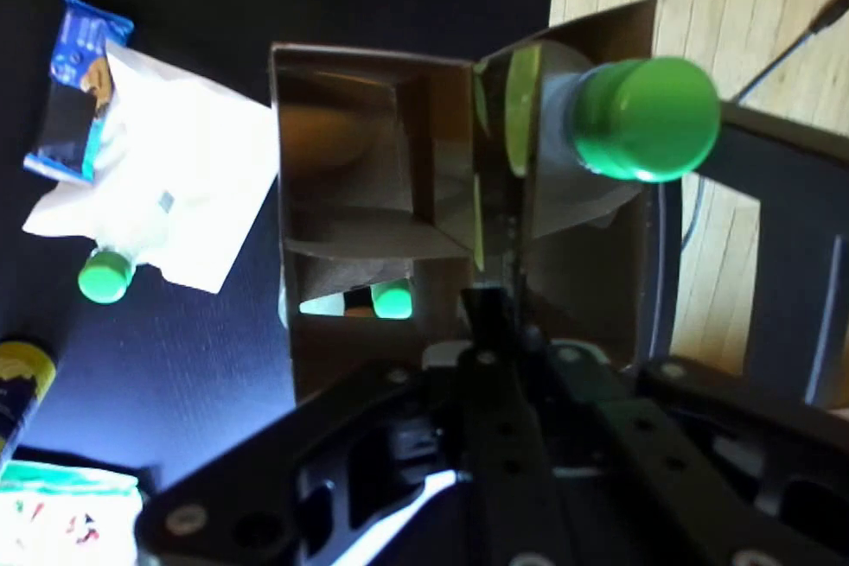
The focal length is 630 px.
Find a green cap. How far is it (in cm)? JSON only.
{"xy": [105, 277], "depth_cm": 35.3}
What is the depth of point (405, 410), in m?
0.115
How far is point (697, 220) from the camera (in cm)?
150.7
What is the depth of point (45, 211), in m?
0.478
